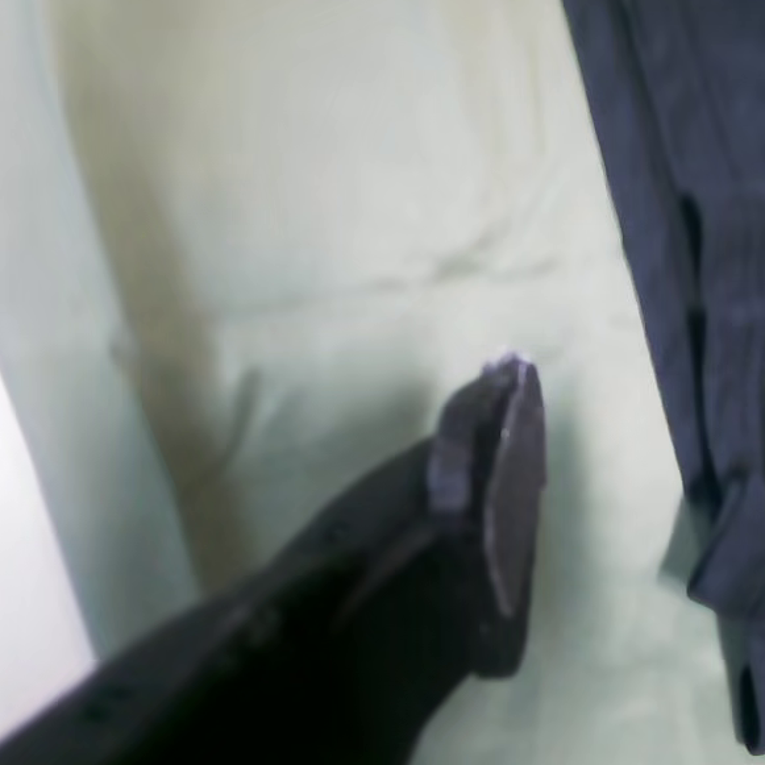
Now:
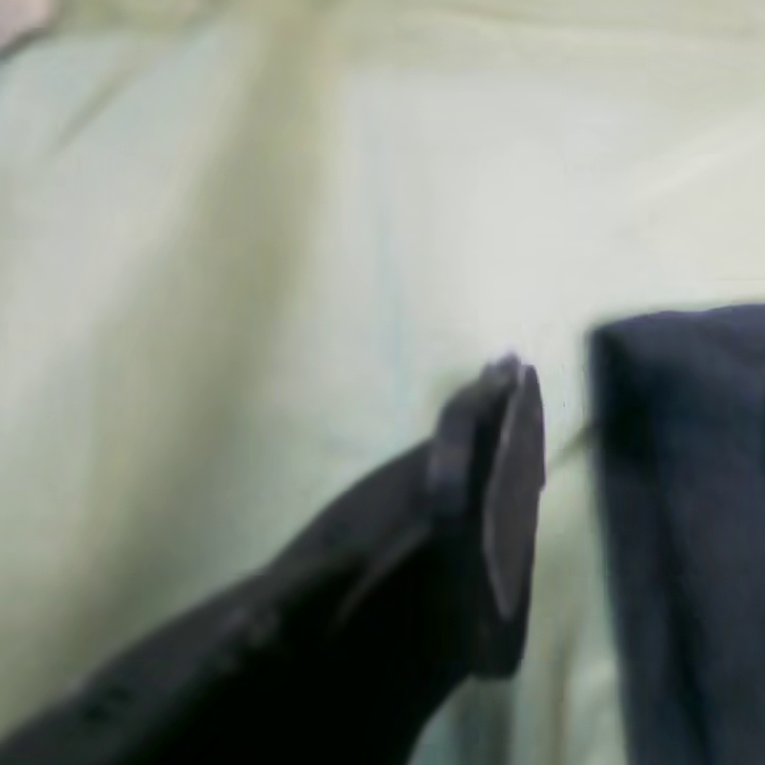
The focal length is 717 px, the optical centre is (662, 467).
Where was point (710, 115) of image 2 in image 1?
out of view
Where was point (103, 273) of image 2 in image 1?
out of view
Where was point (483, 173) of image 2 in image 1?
out of view
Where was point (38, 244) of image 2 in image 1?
out of view
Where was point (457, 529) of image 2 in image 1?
on the gripper
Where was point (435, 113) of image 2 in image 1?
out of view
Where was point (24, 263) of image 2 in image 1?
out of view
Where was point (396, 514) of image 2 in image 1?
on the gripper
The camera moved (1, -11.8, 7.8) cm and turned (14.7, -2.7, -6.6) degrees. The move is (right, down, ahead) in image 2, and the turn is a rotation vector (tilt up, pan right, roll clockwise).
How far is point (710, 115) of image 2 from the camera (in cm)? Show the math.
Match in image 1: out of view, so can't triangulate
Depth ≈ 20.7 cm
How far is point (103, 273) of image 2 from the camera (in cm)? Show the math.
Match in image 1: out of view, so can't triangulate
Depth ≈ 17.7 cm
